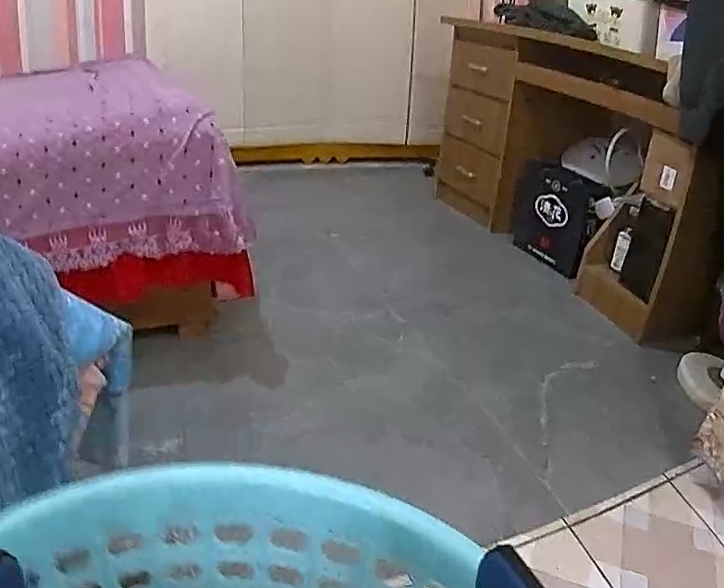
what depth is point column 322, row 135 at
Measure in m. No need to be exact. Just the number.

2.54

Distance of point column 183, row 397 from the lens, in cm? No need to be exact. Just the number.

101

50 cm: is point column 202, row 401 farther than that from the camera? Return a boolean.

True

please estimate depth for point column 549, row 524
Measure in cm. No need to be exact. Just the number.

84

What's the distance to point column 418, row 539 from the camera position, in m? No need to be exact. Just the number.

0.20

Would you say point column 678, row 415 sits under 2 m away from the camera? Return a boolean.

True

